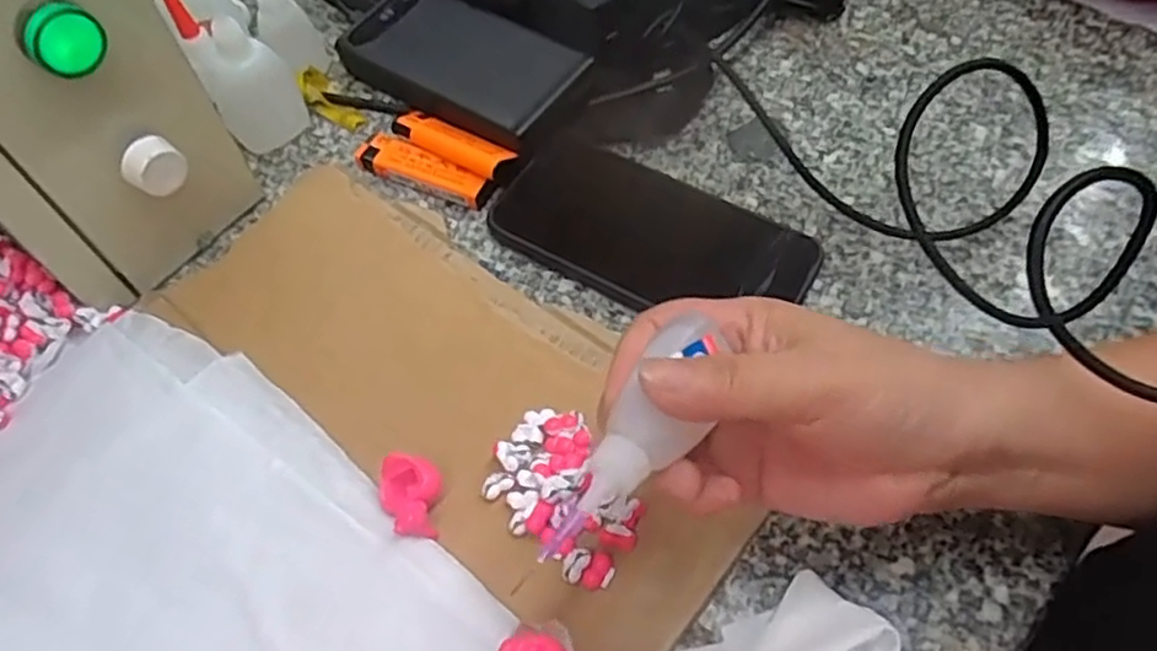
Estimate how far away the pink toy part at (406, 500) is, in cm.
33.6
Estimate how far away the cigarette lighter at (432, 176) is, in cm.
45.2
